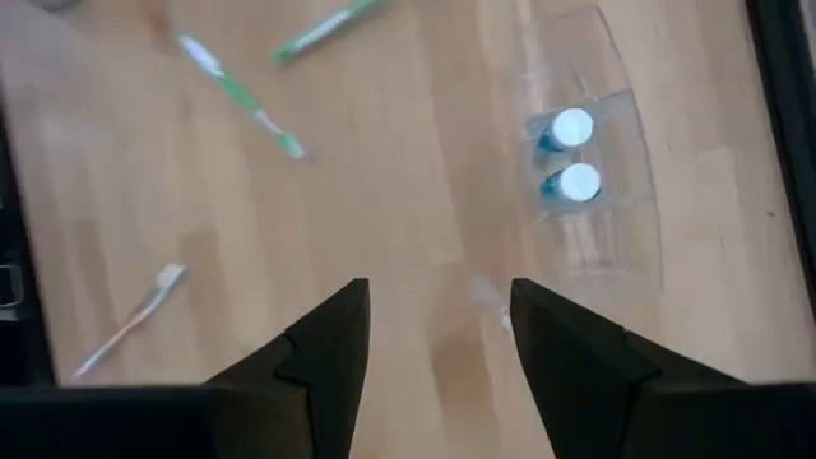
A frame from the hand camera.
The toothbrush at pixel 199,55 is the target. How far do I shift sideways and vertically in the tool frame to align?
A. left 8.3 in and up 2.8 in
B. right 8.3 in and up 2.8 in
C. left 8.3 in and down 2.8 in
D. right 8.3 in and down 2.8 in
A.
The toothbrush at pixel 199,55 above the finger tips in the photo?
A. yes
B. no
A.
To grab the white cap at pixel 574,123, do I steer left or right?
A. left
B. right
B.
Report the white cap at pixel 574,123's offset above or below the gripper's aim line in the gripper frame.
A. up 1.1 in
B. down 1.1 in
A.
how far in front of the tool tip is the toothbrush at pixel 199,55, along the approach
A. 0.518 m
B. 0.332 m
B.
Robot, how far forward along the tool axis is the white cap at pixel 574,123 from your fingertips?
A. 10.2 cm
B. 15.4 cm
B.
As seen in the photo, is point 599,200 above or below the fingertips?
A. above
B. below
A.
